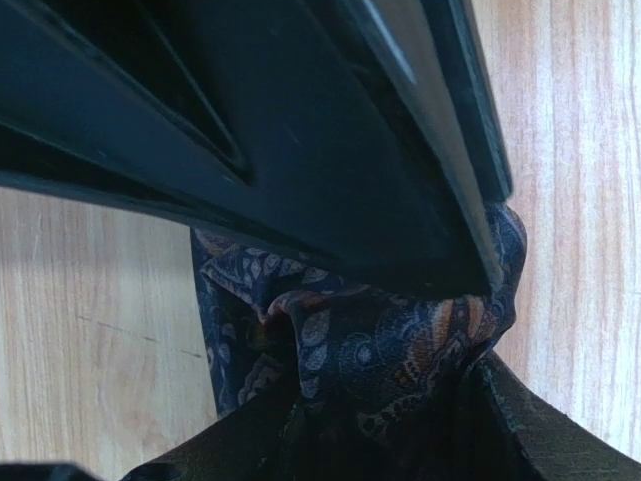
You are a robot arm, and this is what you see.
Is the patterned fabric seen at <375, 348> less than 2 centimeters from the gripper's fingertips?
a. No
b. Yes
a. No

